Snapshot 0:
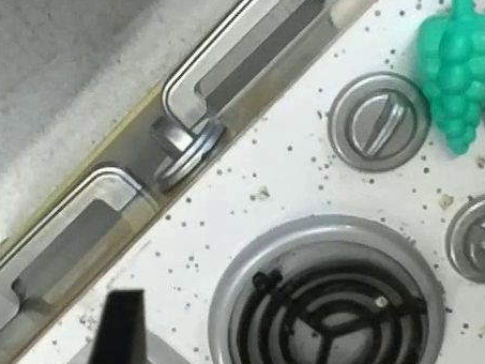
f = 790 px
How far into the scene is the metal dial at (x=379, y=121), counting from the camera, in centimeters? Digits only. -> 41.3
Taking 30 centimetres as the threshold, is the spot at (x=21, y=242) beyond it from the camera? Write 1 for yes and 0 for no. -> 1
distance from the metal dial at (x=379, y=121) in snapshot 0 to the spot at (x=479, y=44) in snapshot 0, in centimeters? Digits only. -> 6.5
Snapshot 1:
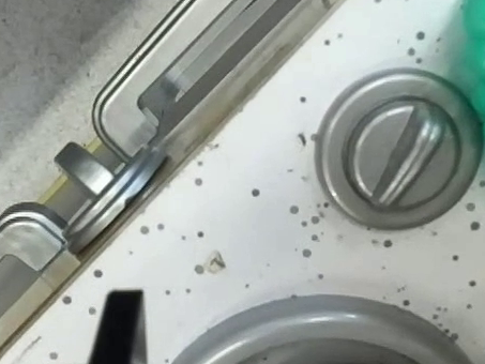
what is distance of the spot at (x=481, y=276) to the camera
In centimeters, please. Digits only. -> 27.1
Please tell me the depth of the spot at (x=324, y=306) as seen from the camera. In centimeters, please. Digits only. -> 26.8
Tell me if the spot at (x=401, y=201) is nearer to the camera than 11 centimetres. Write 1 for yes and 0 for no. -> 0
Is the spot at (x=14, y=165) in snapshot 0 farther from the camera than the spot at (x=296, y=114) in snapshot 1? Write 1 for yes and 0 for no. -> 1
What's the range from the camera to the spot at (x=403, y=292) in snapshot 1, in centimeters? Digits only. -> 27.3
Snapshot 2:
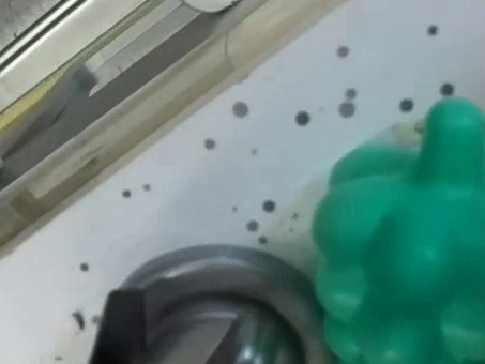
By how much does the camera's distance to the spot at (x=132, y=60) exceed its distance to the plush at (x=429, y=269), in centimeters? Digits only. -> 16.5
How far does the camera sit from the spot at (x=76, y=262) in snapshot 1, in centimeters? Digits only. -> 29.8
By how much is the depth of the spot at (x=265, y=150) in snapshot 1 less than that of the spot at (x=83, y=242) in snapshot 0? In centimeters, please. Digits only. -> 31.2
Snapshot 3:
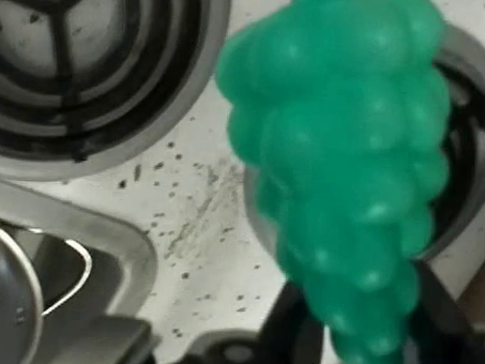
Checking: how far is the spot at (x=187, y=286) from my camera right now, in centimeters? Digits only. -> 36.0
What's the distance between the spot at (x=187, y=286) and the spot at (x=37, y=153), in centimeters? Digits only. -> 10.8
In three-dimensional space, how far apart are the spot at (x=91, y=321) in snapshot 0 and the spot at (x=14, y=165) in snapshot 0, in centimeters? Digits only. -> 60.2
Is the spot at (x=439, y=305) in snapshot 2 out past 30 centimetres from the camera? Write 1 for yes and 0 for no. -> 0
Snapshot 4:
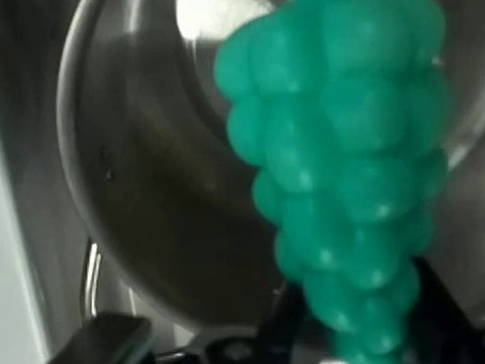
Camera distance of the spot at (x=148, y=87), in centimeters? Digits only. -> 19.8
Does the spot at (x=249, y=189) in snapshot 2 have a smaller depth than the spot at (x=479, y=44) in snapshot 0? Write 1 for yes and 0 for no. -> 1
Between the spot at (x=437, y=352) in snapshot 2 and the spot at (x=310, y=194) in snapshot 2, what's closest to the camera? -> spot at (x=437, y=352) in snapshot 2
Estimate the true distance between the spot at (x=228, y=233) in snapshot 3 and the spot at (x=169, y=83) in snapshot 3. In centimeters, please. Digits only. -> 8.9
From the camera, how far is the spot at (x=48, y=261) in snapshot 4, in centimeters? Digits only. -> 19.2
